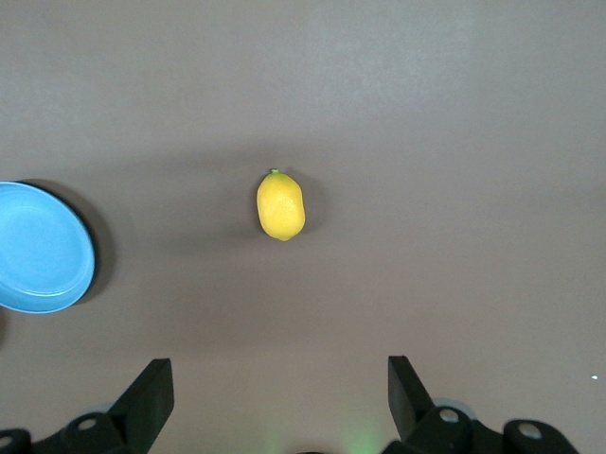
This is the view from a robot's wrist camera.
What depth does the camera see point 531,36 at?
The depth is 43.7cm.
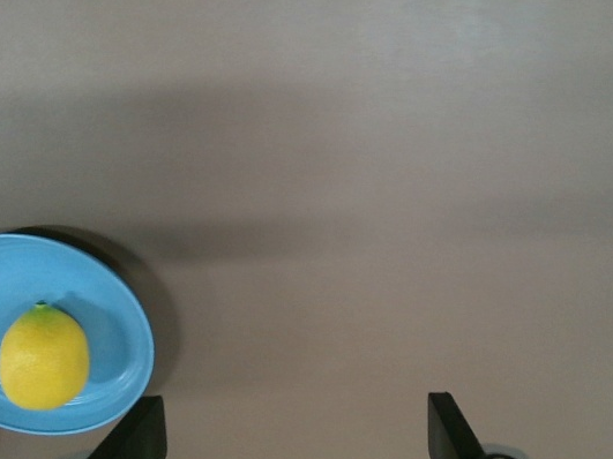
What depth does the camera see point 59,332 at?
The depth is 36.0cm.
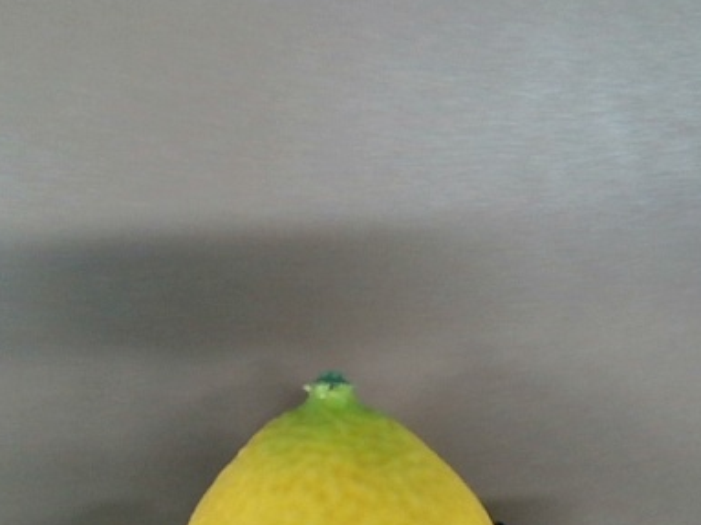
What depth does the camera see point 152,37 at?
The depth is 17.1cm.
